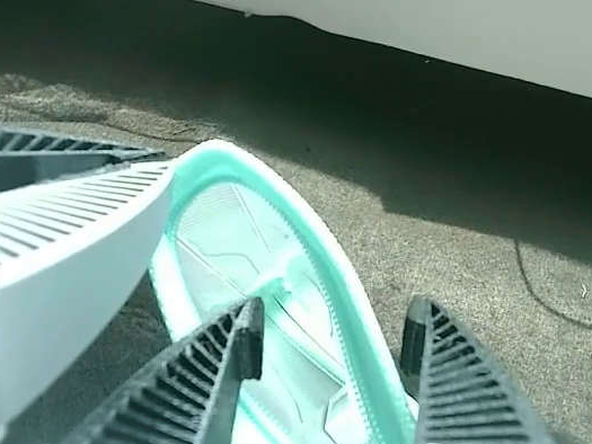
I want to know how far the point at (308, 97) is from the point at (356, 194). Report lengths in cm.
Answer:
10.6
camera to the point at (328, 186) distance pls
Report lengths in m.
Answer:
0.389
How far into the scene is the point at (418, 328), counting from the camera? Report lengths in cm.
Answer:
11.9
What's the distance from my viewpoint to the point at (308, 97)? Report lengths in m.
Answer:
0.436
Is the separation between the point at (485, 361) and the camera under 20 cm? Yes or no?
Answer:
Yes.
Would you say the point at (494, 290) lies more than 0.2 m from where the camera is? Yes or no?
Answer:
Yes.
